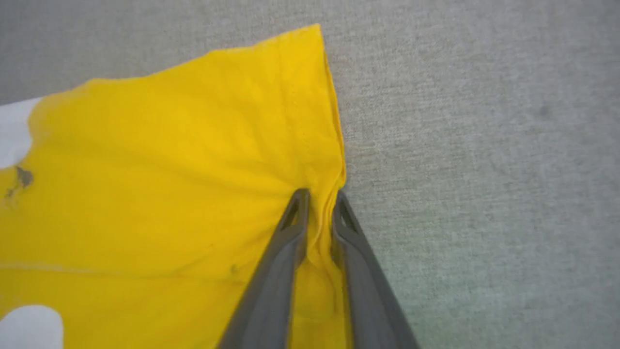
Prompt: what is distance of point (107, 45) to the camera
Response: 4.7 inches

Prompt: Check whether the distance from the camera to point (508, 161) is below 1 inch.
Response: no

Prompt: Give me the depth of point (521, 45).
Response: 3.7 inches

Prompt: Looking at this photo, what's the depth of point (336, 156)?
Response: 3.7 inches

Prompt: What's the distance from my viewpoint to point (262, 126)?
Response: 3.9 inches

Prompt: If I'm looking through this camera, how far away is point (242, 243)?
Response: 3.9 inches

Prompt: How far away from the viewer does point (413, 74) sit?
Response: 3.9 inches

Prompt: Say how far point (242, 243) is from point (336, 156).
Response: 2.1 inches

